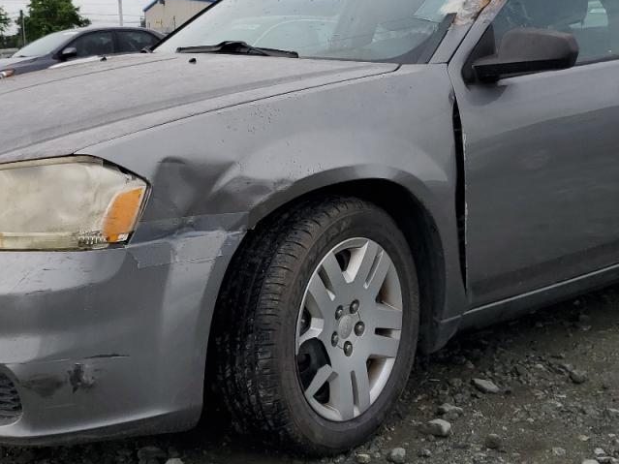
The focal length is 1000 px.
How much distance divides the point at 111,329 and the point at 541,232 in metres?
1.56

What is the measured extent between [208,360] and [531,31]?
140cm

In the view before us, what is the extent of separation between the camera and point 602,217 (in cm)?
351

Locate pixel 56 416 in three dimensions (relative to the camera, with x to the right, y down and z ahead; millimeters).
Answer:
(-597, 434, 2375)

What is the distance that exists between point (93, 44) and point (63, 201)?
12033mm

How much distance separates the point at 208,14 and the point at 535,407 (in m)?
2.07

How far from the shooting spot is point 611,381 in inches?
137

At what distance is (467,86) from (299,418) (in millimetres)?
1155

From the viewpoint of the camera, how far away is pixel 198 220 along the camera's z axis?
2.46 metres

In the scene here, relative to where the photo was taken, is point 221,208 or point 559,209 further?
point 559,209

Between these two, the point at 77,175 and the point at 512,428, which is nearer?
the point at 77,175

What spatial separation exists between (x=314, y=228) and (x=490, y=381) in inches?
45.2

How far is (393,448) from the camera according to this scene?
2933 millimetres

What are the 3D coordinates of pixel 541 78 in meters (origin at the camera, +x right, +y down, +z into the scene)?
(0.77, -0.51, 3.30)

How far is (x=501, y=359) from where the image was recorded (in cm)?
367

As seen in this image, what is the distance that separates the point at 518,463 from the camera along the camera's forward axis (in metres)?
2.86

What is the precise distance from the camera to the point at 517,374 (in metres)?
3.53

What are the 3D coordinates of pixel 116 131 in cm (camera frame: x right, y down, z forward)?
(-48, -25, 249)

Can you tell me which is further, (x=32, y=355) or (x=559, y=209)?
(x=559, y=209)

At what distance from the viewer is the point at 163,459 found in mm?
2837

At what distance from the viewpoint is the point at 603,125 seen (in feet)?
11.4
